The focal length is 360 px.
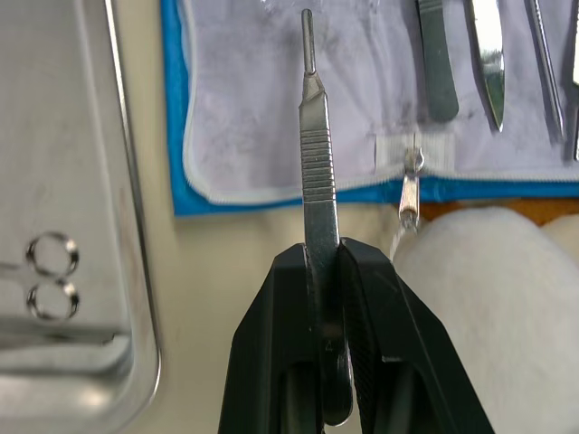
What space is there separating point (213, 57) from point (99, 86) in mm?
57

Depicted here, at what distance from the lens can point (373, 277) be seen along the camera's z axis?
74 millimetres

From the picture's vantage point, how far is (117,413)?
0.164 meters

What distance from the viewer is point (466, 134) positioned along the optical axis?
4.92 inches

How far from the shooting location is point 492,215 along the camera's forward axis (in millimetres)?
124

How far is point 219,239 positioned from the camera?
14.9cm

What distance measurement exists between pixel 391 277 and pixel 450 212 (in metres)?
0.069

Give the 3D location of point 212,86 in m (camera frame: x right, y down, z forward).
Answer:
(-0.029, -0.049, 0.135)

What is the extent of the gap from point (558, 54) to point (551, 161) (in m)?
0.035

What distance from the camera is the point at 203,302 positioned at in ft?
0.508

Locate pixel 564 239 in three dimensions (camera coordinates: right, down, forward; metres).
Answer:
(0.101, 0.008, 0.128)

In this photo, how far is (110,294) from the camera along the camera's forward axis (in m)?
0.167

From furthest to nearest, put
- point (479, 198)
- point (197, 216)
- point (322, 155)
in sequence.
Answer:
point (197, 216) → point (479, 198) → point (322, 155)

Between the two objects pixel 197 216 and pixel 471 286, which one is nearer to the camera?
pixel 471 286

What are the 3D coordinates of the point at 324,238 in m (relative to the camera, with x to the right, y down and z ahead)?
(0.010, 0.006, 0.100)

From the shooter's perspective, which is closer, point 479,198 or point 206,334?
point 479,198

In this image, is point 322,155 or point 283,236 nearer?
point 322,155

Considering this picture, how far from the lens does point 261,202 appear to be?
13.5 cm

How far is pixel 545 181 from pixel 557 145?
1.3 cm

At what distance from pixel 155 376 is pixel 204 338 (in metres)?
0.031

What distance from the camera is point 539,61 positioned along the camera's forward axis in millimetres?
118

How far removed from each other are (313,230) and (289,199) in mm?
35

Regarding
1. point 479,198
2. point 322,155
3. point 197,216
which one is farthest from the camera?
point 197,216
